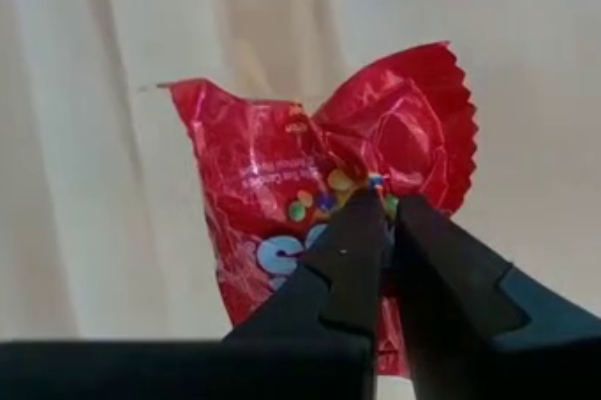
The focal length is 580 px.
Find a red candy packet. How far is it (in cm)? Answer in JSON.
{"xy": [286, 159], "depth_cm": 11.0}
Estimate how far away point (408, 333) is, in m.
0.093
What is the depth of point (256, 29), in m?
0.203
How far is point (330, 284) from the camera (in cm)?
6.9
